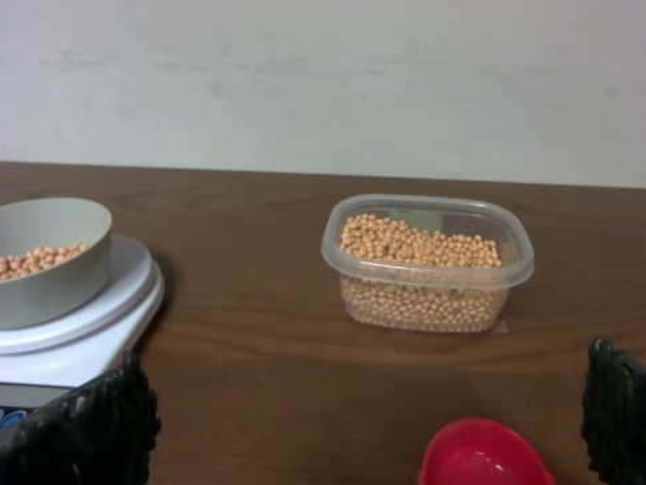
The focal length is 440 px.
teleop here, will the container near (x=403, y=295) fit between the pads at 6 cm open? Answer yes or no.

No

